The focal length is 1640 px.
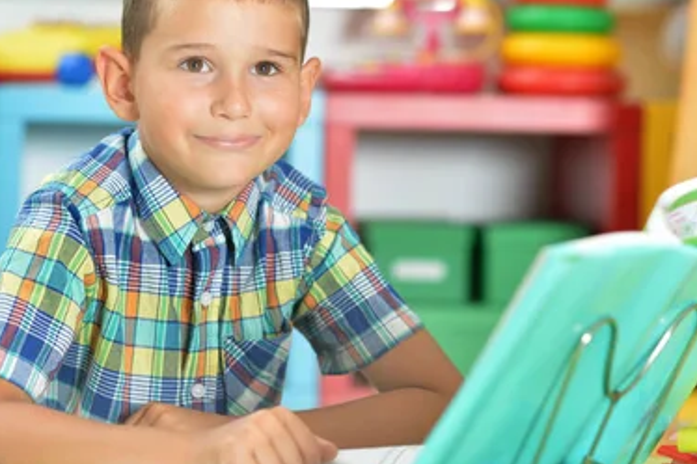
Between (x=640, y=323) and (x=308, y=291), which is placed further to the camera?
(x=308, y=291)

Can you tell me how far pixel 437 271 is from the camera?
3067mm

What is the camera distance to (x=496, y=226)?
3082mm

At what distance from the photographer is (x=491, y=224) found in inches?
124

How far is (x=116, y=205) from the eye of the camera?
135 centimetres

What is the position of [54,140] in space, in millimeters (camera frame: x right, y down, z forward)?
(-575, -179, 3224)

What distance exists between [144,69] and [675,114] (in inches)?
75.2

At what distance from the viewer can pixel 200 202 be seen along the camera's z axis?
1.38m

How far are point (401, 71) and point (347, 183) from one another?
0.78ft

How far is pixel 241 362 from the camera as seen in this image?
143cm

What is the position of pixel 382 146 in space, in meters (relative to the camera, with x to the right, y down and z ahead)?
(0.07, -0.19, 3.53)

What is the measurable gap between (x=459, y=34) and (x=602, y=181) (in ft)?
1.60

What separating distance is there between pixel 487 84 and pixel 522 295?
9.18ft

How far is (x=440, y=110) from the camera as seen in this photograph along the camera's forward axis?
121 inches

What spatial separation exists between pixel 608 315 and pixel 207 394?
2.20ft

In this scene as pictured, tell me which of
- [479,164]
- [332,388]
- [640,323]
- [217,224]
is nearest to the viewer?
[640,323]

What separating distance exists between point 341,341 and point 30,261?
34 centimetres

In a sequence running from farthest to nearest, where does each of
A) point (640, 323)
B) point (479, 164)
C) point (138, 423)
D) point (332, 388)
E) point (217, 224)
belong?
point (479, 164) → point (332, 388) → point (217, 224) → point (138, 423) → point (640, 323)

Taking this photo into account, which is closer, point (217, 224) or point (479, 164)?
point (217, 224)

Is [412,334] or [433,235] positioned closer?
[412,334]

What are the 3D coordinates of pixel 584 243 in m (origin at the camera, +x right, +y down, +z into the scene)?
(0.10, 0.00, 0.71)

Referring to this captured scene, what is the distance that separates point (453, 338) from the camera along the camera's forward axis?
297 centimetres

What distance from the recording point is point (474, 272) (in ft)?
10.3
